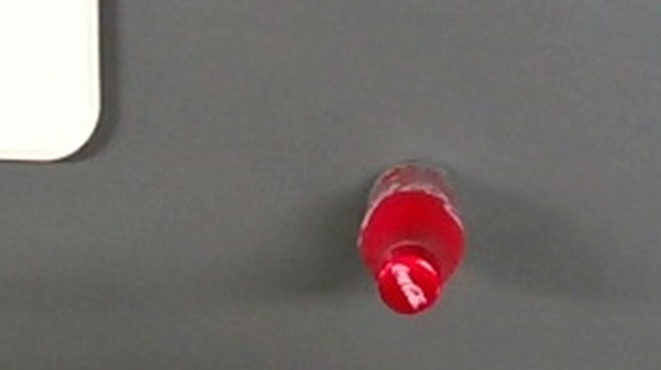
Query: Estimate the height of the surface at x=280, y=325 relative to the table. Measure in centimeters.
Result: 0.0
